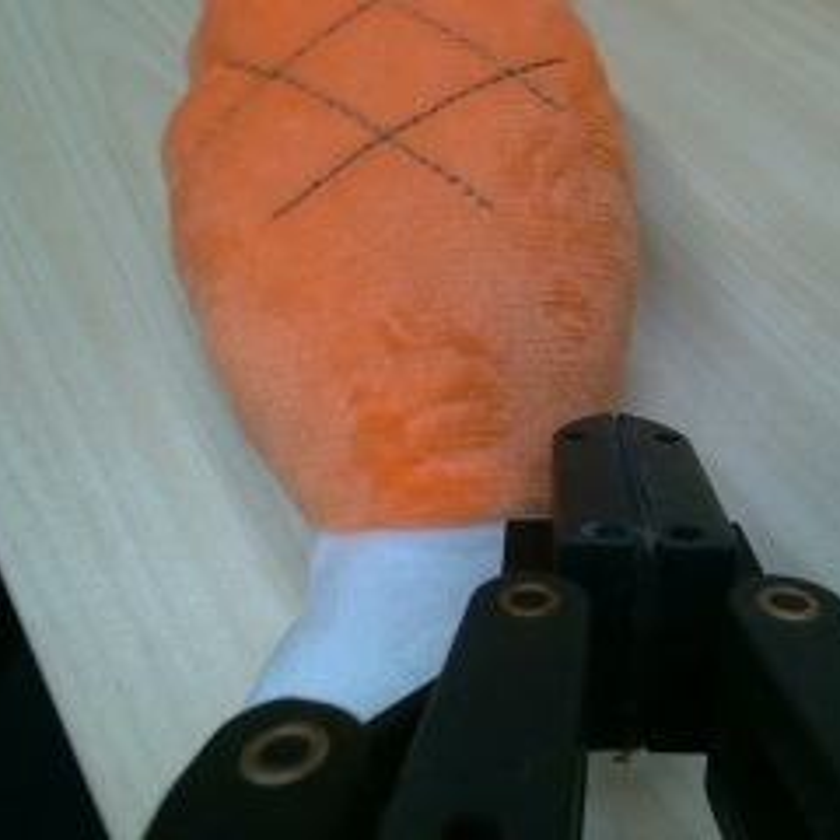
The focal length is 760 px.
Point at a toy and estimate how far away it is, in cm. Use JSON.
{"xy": [411, 264], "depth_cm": 10.1}
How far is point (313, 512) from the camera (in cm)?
10.6
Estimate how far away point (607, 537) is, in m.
0.074
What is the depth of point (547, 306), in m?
0.104
